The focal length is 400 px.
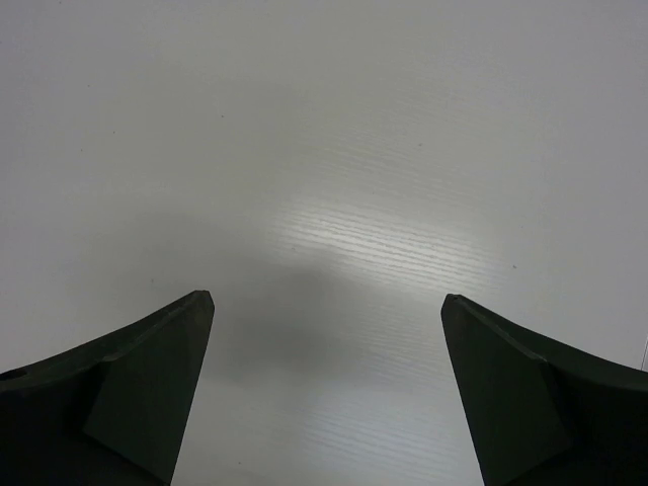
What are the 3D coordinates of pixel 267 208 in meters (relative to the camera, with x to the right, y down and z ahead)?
(-0.048, -0.030, 0.303)

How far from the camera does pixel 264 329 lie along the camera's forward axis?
0.986ft

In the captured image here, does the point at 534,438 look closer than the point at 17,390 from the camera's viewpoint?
No

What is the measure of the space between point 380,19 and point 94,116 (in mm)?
233

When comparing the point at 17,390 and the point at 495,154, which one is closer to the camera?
the point at 17,390

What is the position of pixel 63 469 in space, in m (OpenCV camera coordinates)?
(-0.047, 0.039, 0.069)

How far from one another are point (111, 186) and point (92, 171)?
0.019 metres

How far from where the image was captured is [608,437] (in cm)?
6.2

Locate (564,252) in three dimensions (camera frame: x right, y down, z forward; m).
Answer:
(0.181, 0.004, 0.307)

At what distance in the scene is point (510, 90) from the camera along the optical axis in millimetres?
310

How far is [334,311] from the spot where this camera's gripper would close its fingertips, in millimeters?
156

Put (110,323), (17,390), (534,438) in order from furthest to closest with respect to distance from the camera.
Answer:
(110,323), (534,438), (17,390)

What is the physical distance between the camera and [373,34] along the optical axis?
1.012 ft

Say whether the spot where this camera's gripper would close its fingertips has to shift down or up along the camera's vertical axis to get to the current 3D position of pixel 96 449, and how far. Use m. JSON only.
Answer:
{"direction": "down", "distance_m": 0.018}

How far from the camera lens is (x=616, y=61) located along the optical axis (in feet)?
1.024

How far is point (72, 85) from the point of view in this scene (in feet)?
0.990

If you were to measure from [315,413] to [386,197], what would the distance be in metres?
0.172

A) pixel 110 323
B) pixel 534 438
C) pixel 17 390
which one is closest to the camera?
pixel 17 390

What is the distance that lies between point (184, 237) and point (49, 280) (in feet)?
0.353

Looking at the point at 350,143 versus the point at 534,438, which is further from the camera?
the point at 350,143

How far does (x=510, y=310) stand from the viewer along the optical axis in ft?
1.000

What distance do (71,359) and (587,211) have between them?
34.4 centimetres

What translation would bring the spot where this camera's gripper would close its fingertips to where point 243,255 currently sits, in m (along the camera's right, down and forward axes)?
(-0.064, -0.016, 0.153)

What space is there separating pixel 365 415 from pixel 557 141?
26.0 centimetres

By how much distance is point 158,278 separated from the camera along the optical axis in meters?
0.299

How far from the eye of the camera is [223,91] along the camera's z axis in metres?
0.304

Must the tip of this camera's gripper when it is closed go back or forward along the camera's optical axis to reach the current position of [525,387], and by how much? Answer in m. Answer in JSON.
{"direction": "back", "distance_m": 0.062}
